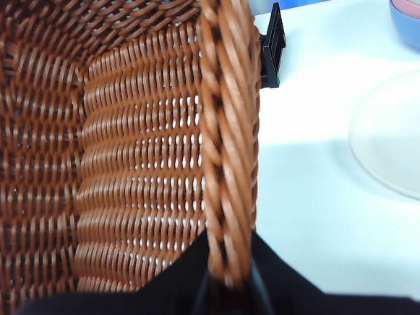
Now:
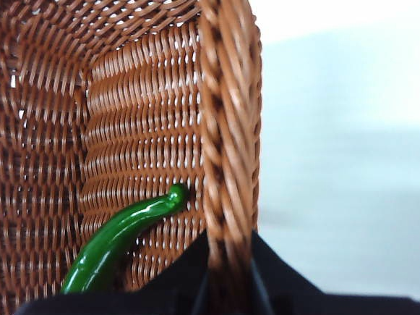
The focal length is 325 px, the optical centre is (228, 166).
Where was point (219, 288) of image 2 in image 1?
on the gripper
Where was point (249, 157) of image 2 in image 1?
moved
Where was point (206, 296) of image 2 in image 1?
on the gripper
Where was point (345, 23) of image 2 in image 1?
[263, 155]
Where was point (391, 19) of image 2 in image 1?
[289, 155]
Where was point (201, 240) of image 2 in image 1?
on the gripper
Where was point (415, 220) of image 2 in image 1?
hidden
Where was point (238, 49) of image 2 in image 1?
moved
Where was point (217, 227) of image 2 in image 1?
moved
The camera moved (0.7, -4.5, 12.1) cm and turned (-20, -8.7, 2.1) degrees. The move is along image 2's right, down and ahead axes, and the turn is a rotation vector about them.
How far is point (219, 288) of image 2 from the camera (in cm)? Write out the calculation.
Match in image 1: it moves with the camera, so can't triangulate
Depth ≈ 9.9 cm
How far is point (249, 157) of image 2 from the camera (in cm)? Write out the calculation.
Match in image 1: it moved, so can't triangulate
Depth ≈ 9.8 cm
